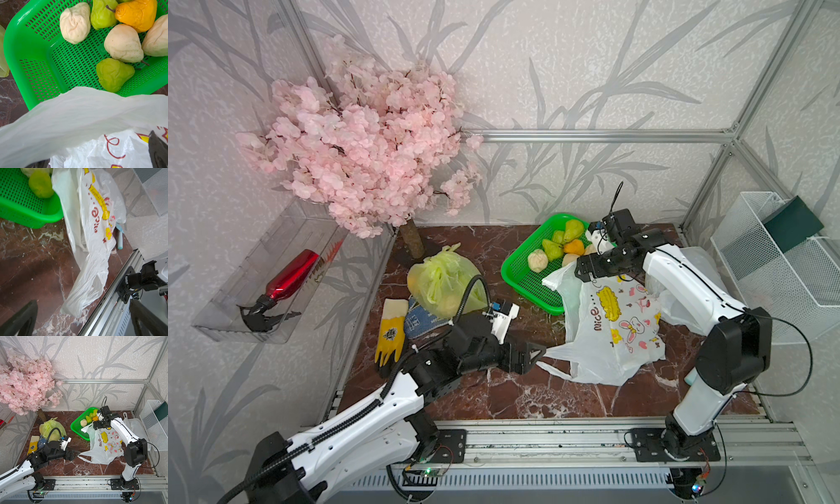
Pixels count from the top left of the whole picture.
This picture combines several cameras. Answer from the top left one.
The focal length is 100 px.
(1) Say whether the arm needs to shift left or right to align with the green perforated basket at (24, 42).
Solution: Left
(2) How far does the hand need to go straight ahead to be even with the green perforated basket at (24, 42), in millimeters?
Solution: Approximately 187 millimeters
